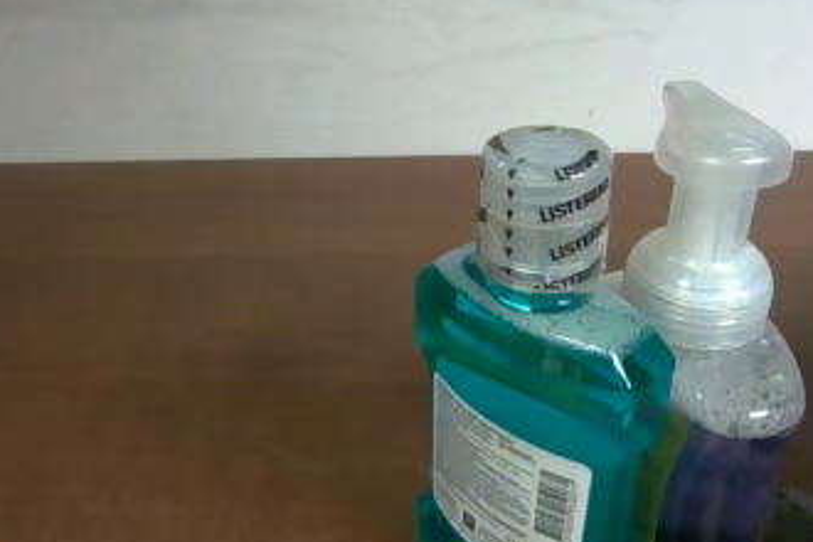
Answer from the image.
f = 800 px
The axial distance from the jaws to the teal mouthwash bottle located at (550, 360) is 96 mm.
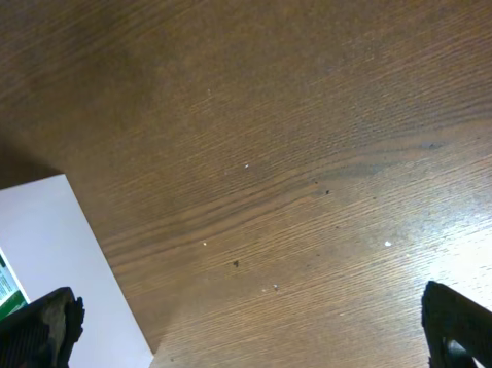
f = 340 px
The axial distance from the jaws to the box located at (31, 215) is 129 mm.
